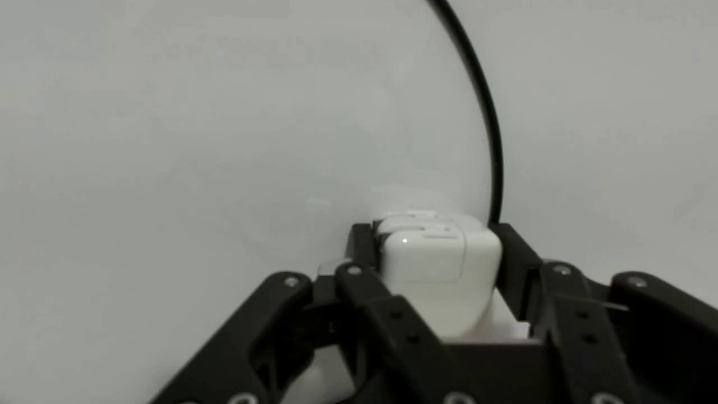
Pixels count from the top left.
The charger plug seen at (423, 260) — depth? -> 14.7cm
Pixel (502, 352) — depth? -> 9.3cm
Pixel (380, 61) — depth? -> 15.6cm
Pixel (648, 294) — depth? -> 11.1cm
